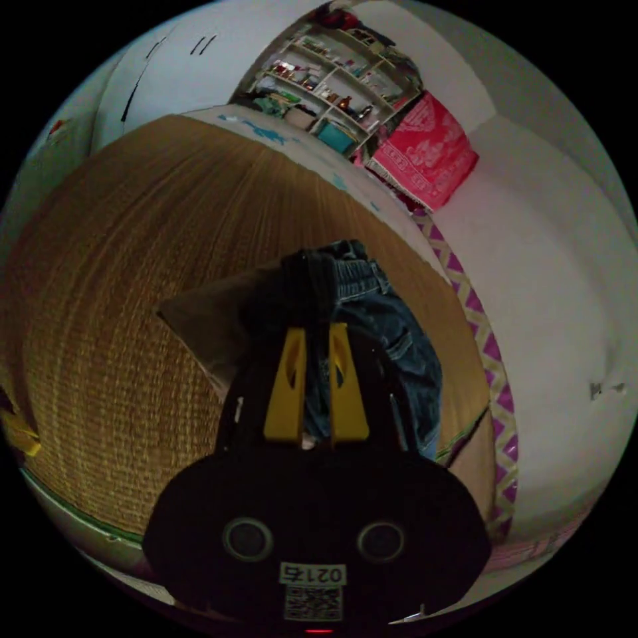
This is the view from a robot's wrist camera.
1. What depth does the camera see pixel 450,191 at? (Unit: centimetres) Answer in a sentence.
From the lens, pixel 450,191 is about 148.6 centimetres away.
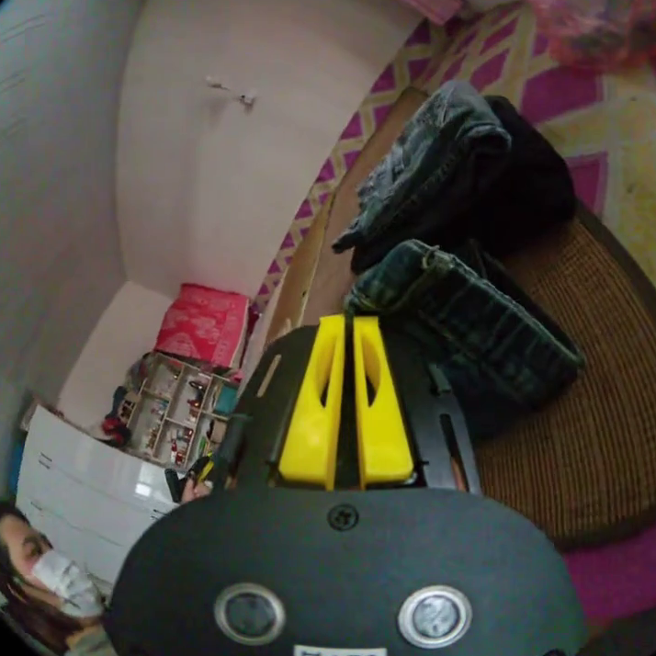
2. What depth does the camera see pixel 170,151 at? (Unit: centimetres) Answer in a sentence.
From the lens, pixel 170,151 is about 180.3 centimetres away.
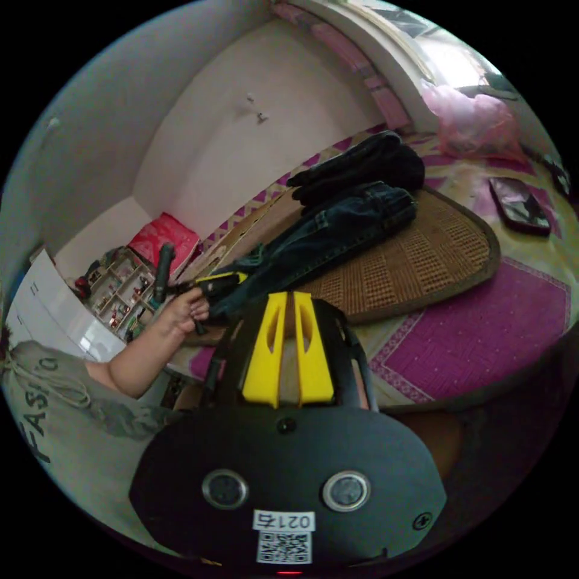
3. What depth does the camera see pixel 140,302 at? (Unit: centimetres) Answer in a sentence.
From the lens, pixel 140,302 is about 237.0 centimetres away.
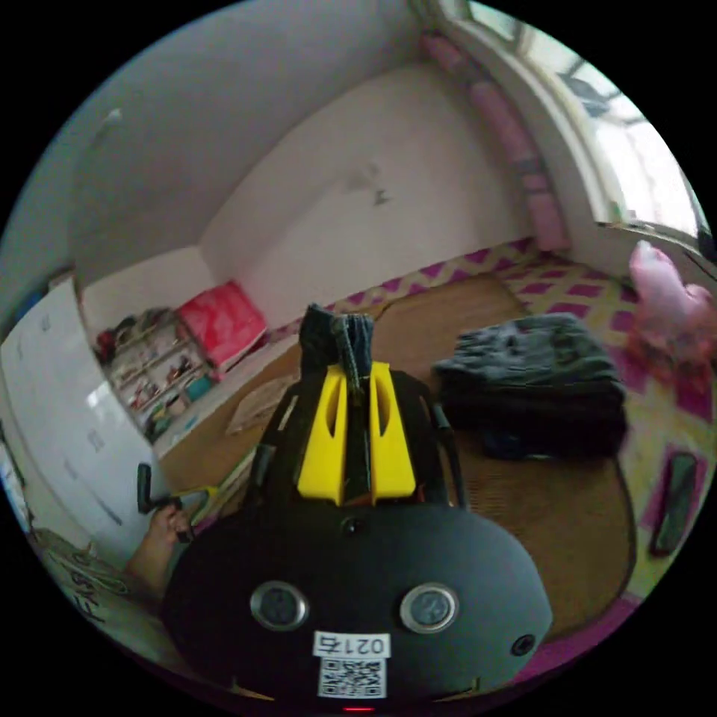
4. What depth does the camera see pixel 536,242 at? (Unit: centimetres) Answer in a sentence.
From the lens, pixel 536,242 is about 125.2 centimetres away.
